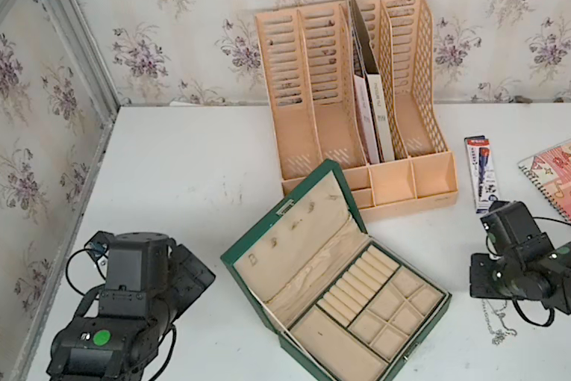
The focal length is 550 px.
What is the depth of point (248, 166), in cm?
110.7
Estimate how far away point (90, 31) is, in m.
1.119
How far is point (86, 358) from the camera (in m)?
0.501
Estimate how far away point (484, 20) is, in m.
1.121
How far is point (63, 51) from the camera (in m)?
1.084
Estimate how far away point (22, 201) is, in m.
0.948
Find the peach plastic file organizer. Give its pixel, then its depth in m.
(308, 59), 1.131 m
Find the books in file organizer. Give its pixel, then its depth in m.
(373, 104), 0.902 m
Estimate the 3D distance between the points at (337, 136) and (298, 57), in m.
0.186
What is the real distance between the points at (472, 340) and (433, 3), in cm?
63.5
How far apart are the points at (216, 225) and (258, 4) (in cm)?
44.0
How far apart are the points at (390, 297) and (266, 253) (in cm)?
22.7
